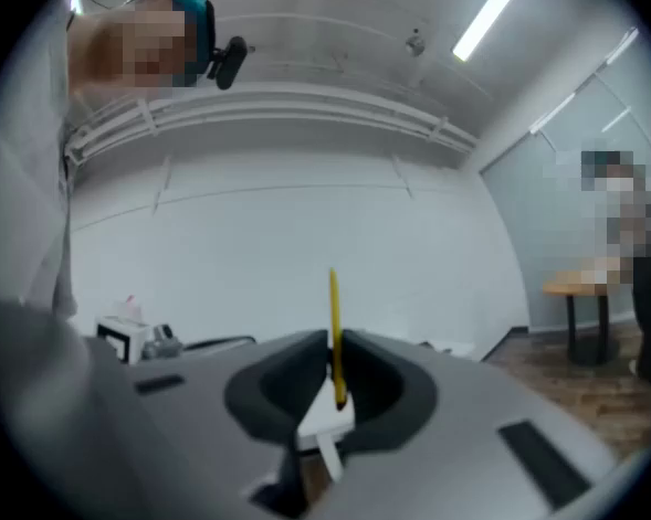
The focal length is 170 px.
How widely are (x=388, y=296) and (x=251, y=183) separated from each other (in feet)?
4.820

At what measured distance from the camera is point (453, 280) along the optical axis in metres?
1.394

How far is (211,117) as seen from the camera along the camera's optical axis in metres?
1.020

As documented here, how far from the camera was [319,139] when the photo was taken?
1.574 metres

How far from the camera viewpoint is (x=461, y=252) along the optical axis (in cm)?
151.0

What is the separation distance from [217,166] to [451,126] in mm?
2551

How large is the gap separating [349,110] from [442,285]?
183.9 centimetres

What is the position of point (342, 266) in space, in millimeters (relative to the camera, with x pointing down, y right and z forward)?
(50, 124, 1243)

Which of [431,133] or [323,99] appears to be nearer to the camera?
[323,99]

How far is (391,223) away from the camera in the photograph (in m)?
1.427

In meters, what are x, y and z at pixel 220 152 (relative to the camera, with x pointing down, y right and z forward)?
(-1.044, -1.053, 1.312)

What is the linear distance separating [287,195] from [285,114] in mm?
757

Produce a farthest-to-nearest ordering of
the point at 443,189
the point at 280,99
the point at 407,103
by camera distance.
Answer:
the point at 443,189 → the point at 407,103 → the point at 280,99

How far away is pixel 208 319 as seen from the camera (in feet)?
3.199

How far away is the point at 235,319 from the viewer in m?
1.017

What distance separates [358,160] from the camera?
1575mm

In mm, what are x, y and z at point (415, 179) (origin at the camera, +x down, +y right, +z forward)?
(-937, 1043, 1661)

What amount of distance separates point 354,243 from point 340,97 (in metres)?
1.282

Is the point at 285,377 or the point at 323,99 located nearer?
the point at 285,377

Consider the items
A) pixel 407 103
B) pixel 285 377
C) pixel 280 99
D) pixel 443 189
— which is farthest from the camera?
pixel 443 189

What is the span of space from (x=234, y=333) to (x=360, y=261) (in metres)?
1.045

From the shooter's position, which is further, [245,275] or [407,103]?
[407,103]

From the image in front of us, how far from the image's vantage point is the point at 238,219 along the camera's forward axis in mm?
1180
